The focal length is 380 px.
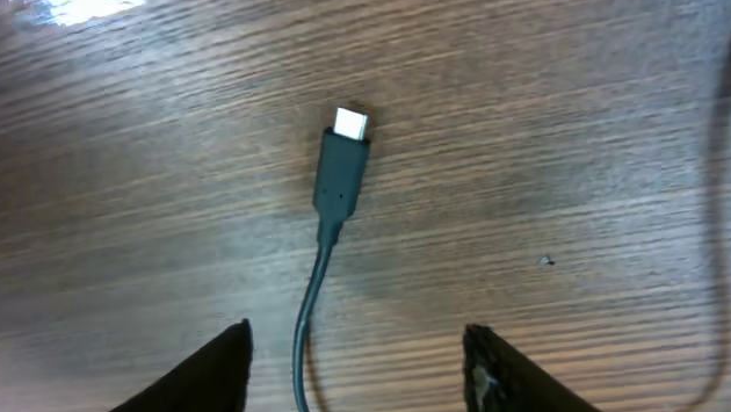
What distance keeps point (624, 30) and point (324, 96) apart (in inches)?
2.80

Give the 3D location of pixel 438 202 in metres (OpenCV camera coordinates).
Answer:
(0.021, -0.001, 0.109)

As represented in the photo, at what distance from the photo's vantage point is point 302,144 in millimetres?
102

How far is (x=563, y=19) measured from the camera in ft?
0.278

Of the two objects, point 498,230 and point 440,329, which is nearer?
point 498,230

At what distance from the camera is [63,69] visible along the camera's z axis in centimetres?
9.5

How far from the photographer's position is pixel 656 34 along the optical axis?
8.5cm

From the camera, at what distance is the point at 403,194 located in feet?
0.354

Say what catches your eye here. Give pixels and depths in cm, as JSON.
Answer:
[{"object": "charger", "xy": [339, 176], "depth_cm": 9.9}, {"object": "table", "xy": [550, 113], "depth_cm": 9.5}]

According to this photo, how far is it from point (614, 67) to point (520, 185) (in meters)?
0.035

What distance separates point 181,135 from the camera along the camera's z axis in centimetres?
10.2

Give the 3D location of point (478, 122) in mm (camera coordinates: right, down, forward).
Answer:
(29, -21, 97)

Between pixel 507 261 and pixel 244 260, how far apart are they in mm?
84

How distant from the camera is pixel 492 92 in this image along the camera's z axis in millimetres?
93

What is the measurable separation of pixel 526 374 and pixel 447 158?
55 mm

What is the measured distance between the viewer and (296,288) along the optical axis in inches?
5.01

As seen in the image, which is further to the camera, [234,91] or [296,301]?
[296,301]

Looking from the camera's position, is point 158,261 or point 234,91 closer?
point 234,91
